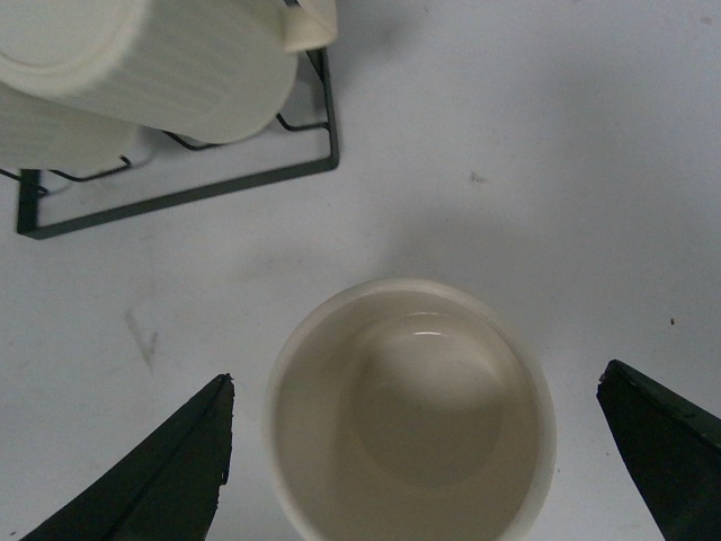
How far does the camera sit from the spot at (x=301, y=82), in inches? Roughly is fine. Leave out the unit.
11

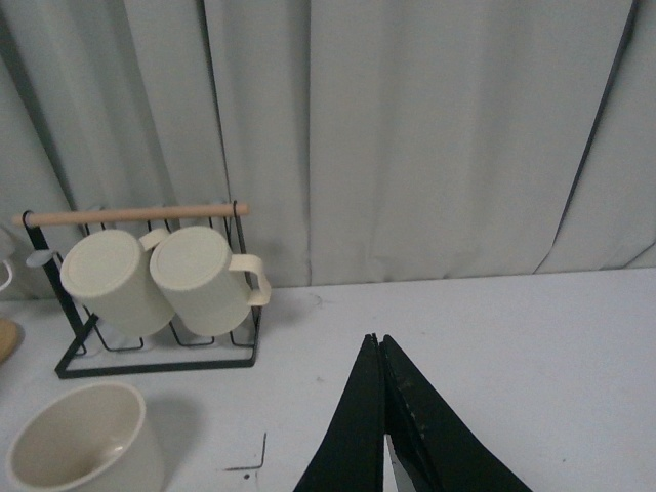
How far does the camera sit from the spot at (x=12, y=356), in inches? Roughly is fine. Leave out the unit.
20

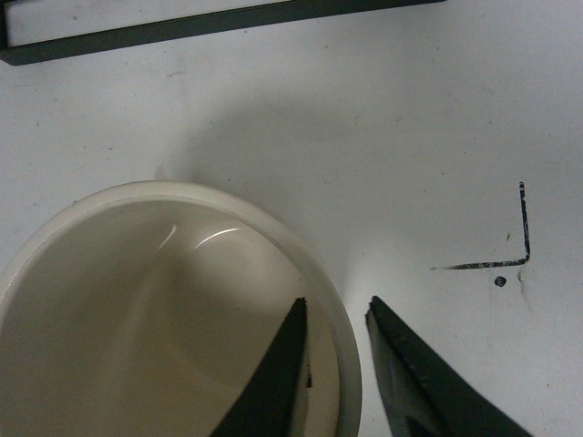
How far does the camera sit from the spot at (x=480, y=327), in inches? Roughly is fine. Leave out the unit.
6

